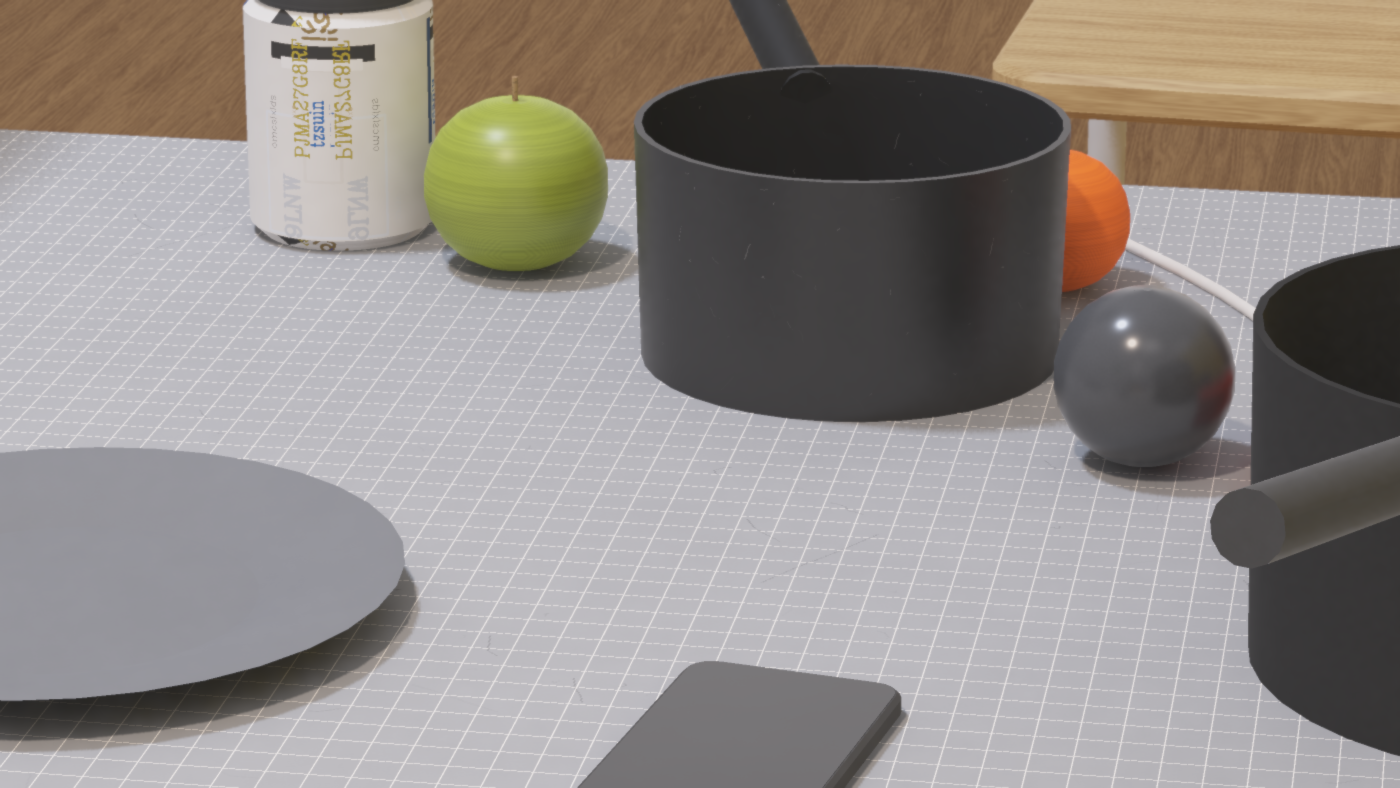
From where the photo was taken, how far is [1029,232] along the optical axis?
169.2cm

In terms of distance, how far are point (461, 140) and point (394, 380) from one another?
144mm

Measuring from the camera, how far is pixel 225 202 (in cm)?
195.7

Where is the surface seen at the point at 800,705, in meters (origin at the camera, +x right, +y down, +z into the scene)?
(0.032, 0.098, 1.408)

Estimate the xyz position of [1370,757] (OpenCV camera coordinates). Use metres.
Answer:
(0.209, 0.113, 1.390)

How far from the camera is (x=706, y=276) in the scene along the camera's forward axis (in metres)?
1.688

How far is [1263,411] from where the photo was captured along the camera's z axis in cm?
141.9

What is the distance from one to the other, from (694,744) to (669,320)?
36.1 centimetres

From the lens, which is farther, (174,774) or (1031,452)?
(1031,452)

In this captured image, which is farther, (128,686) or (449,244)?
(449,244)

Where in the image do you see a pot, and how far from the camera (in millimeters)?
[848,254], 1662 millimeters

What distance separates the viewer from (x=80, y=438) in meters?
1.667

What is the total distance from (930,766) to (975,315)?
335 mm

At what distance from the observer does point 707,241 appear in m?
1.683

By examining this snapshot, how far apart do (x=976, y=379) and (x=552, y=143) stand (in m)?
0.235

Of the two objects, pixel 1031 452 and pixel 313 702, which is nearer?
pixel 313 702

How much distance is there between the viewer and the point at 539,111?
1.840m

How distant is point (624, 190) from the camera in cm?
197.5
